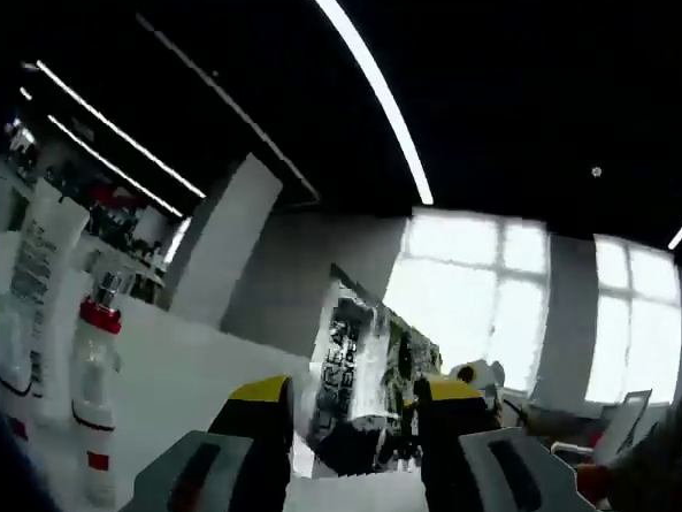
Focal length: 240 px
With the point at [538, 238] set to zero depth, the point at [248, 226] sits at 0.78 m.
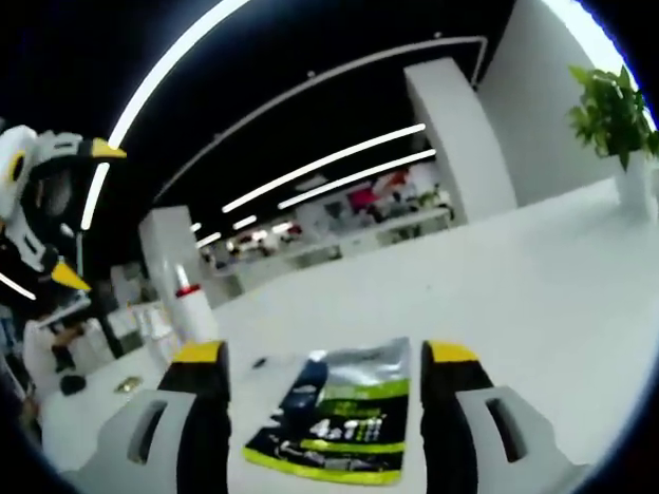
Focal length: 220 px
With the paler bottle at [154, 329] set to zero depth, the point at [156, 223] sits at 2.95 m.
